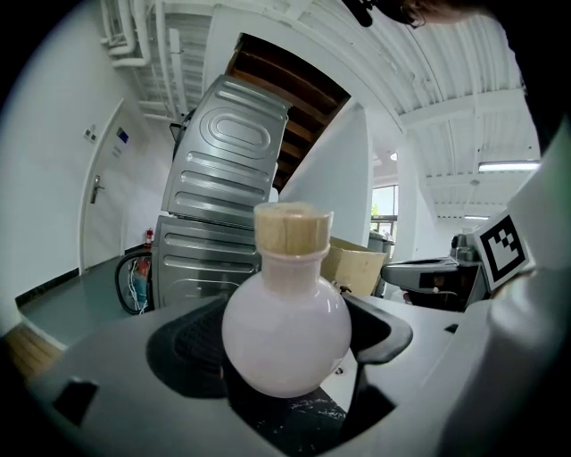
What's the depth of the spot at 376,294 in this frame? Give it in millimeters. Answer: Somewhere near 1473 mm.
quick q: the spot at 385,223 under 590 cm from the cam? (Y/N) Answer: Y
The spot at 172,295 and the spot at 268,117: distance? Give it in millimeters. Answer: I get 1018 mm.
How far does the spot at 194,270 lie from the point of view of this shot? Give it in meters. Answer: Roughly 0.51 m.
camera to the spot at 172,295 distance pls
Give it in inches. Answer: Roughly 18 in.
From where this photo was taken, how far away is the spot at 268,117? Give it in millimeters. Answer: It's roughly 617 mm from the lens.
